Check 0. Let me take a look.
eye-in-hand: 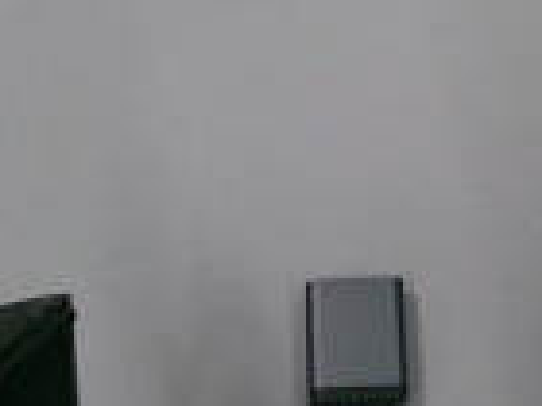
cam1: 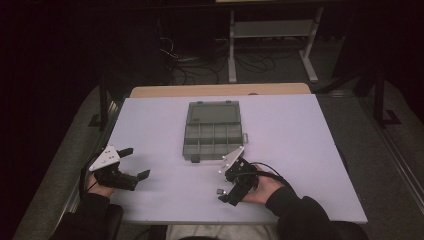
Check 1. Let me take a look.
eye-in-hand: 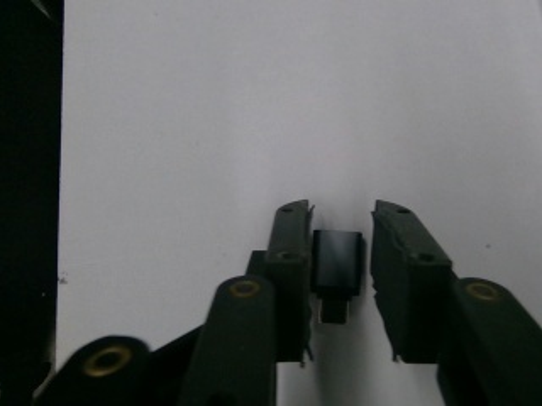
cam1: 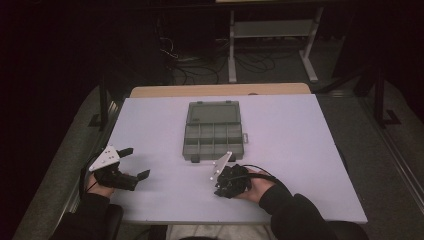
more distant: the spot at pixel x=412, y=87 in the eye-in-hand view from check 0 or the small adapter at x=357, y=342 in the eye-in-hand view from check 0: spot at pixel x=412, y=87 in the eye-in-hand view from check 0
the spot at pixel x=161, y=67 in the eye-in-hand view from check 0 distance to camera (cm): 15
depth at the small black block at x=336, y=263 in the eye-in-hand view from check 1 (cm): 10
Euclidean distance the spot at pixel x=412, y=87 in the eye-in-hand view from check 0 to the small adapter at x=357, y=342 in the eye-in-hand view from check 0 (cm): 5
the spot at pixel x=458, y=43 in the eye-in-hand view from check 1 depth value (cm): 12
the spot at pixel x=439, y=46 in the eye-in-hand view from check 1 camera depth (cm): 12
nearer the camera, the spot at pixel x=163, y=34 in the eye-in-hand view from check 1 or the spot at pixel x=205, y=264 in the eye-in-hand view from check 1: spot at pixel x=205, y=264 in the eye-in-hand view from check 1
